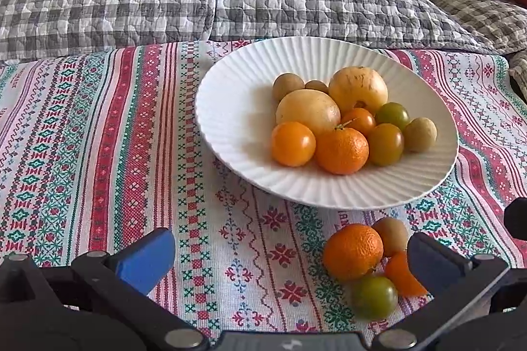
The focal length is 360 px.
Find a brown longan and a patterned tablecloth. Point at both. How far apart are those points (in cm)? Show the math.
Brown longan: at (391, 236), depth ≈ 22.1 cm
Patterned tablecloth: at (59, 158), depth ≈ 25.2 cm
Gap in the image plane ≈ 25.7 cm
Depth gap = 25.2 − 22.1 = 3.1 cm
Total distance = √(gap in the image plane² + depth gap²) = √(25.7² + 3.1²) = 25.9 cm
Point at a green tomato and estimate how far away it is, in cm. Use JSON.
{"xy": [374, 296], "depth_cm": 19.1}
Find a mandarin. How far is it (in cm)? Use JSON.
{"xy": [352, 251], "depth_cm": 20.1}
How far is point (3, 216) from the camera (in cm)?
20.4
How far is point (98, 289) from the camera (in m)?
0.07
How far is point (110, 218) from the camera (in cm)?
22.2
